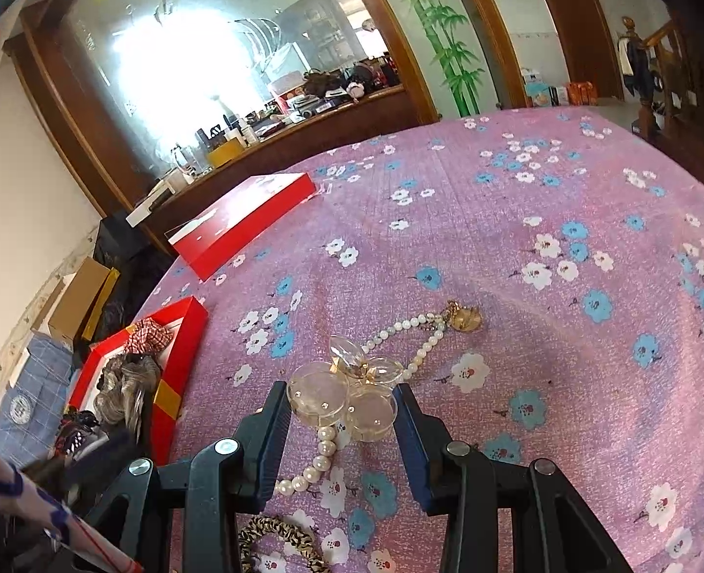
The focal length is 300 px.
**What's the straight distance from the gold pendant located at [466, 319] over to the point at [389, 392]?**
93 mm

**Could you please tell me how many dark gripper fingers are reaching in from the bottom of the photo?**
There are two dark gripper fingers.

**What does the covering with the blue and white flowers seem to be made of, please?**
It seems to be made of fabric.

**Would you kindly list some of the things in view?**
Beaded strand, scrunchies, red box, mirror, flowered cloth

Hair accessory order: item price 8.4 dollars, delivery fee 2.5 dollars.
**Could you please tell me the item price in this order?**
8.4 dollars

